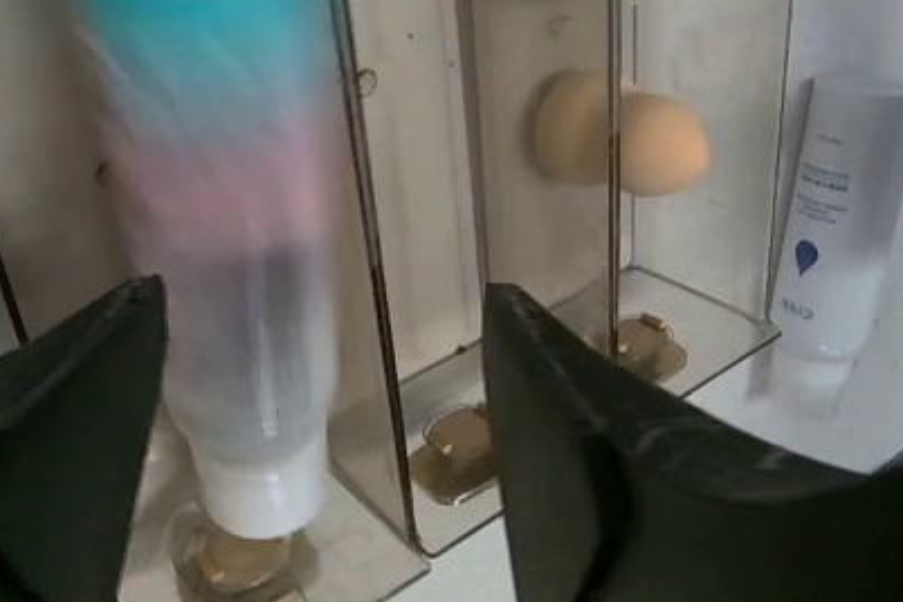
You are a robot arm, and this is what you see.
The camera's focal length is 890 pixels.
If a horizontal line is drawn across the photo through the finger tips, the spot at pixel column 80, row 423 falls below it.
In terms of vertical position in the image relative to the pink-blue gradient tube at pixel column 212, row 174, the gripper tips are further down.
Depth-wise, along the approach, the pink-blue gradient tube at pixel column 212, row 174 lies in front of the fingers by 4 centimetres.
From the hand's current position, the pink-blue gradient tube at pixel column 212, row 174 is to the left.
